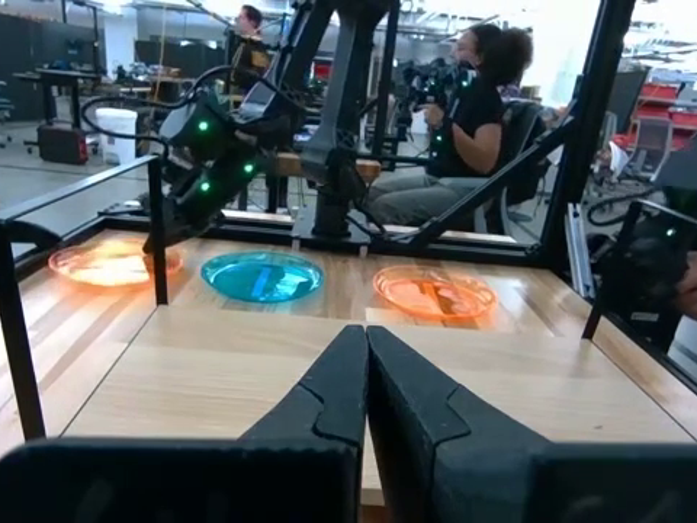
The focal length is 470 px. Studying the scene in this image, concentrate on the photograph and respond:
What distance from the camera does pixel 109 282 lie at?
22.60 inches

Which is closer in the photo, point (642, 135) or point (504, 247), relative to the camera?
point (504, 247)

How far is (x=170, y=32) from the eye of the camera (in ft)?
13.07

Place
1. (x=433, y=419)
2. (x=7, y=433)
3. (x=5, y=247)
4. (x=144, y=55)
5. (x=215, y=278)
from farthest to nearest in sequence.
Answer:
(x=144, y=55) > (x=215, y=278) > (x=7, y=433) > (x=5, y=247) > (x=433, y=419)

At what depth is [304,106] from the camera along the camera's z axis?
0.64 m

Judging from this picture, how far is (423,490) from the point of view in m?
0.06

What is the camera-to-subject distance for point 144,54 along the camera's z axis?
4062mm

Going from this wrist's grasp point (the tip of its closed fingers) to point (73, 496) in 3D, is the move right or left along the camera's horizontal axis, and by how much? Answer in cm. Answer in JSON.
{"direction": "left", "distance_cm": 2.5}

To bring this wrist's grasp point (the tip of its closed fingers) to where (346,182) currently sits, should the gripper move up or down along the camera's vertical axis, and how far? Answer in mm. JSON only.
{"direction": "up", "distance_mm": 142}

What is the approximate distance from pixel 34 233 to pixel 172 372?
1.335 feet

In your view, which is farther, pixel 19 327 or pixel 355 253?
pixel 355 253

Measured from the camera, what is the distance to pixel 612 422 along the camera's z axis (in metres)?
0.34

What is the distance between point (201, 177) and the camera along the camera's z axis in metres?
0.60

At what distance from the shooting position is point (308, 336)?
411 mm

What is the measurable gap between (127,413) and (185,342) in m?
0.09

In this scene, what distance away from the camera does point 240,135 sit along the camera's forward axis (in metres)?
0.59

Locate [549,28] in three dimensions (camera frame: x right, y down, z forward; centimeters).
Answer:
(156.3, -181.5, 372.9)

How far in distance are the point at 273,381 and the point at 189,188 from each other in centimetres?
35.7

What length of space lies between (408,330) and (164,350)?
0.703 ft

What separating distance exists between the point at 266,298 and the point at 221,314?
5.67 inches

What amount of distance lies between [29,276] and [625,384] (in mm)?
652

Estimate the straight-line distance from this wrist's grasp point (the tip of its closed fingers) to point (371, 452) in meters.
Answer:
0.20

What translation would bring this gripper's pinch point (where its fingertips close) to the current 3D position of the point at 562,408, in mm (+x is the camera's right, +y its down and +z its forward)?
(153, 89, 243)

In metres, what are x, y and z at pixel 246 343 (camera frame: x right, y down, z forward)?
(-0.086, 0.068, 0.388)

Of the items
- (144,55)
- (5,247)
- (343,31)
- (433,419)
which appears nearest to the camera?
(433,419)

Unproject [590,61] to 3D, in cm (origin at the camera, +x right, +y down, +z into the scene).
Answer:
(35.0, -29.0, 69.7)

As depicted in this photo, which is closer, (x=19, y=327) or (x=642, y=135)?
(x=19, y=327)
